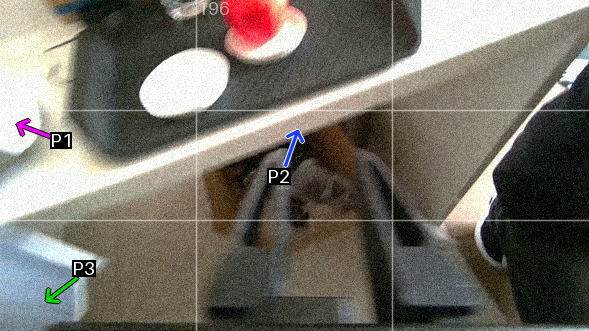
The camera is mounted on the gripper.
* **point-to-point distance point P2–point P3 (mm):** 308
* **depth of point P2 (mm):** 341
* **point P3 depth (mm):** 293
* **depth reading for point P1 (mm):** 345
